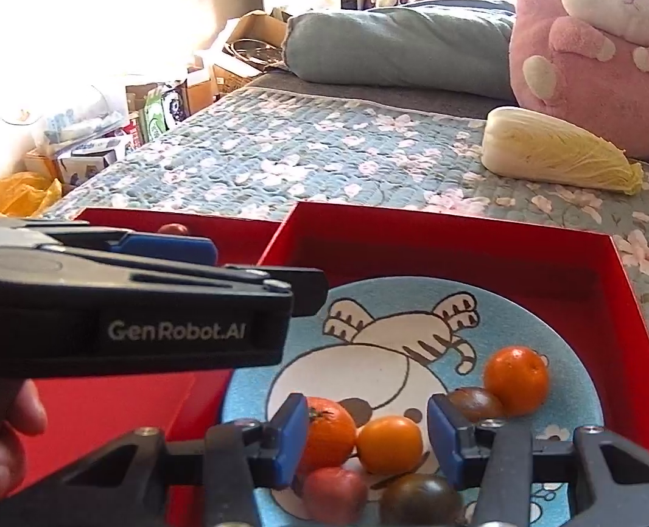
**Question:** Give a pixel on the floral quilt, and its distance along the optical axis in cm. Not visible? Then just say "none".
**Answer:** (360, 151), 55 cm

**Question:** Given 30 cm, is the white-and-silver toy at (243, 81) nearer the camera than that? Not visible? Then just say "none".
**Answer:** none

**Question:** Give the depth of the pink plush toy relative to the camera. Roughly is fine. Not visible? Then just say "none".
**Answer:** Estimated at 48 cm.

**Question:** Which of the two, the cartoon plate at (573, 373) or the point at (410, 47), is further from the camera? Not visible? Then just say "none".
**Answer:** The farther one is the point at (410, 47).

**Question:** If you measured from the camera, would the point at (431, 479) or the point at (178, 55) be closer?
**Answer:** Closer: the point at (431, 479)

